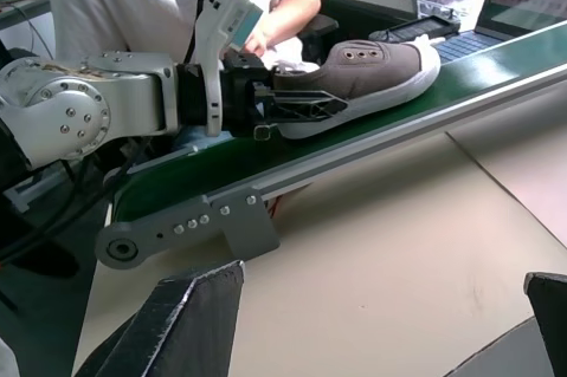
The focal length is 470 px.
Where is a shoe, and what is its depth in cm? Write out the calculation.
Position in the image: (375, 76)
Opposite edges: (341, 43), (366, 114)
Size in the image = √((366 - 341)² + (114 - 43)²) = 75 px
Physical size ≈ 6.2 cm
Distance from the camera = focal length × physical size / size in the image = 470 × 6.2 / 75 = 38.9 cm
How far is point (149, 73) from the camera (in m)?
0.32
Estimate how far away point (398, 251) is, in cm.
38.7
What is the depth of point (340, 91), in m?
0.39
